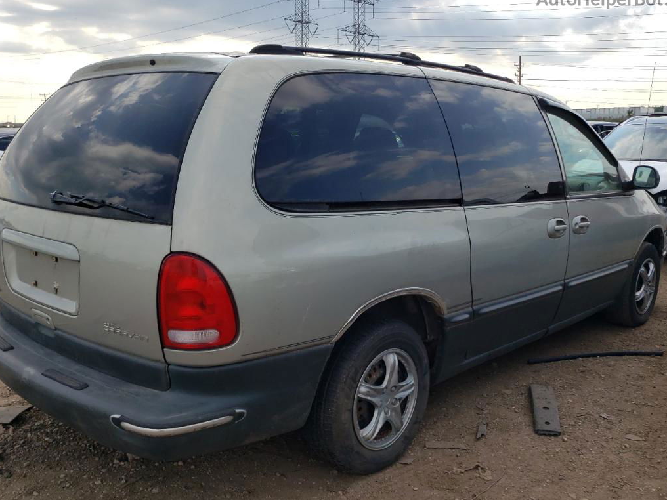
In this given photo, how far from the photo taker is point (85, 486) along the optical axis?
2.75 metres

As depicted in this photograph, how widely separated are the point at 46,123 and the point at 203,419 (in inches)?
65.0

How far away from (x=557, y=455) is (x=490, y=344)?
0.65 metres

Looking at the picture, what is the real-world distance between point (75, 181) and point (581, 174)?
3086 mm

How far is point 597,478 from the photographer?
9.53 ft

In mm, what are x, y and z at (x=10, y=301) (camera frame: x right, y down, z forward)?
(-1473, 236, 2811)

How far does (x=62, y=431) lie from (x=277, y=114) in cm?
204

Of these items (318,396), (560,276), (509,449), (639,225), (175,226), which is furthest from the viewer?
(639,225)

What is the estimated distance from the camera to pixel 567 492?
2793 mm

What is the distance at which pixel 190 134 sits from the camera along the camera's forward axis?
2283 mm

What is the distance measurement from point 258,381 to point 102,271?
2.34ft

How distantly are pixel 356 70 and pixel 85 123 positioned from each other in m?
1.22

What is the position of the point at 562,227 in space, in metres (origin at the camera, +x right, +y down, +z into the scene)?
(1.35, -0.13, 3.67)

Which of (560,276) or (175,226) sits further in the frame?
(560,276)

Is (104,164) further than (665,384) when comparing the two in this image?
No

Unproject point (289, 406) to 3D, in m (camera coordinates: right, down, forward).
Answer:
(-0.18, 0.62, 2.44)

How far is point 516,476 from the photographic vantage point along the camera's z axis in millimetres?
2921

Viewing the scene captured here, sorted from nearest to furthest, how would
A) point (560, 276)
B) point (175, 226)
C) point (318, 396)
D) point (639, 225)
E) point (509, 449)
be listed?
1. point (175, 226)
2. point (318, 396)
3. point (509, 449)
4. point (560, 276)
5. point (639, 225)

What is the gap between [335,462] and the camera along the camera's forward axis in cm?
274

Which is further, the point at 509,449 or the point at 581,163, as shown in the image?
the point at 581,163

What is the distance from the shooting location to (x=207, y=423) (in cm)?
219

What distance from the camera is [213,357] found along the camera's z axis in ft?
7.18

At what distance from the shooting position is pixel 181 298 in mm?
2148
